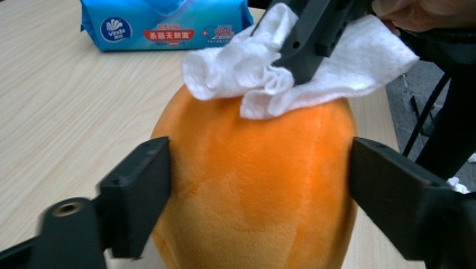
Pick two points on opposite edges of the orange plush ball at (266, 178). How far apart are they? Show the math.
True size ≈ 6.3 cm
Edges: (172, 177), (346, 179)
Size in pixels = √((346 - 172)² + (179 - 177)²) = 174 px
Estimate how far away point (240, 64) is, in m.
0.088
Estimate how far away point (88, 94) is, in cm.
25.9
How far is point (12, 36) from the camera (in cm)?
32.8
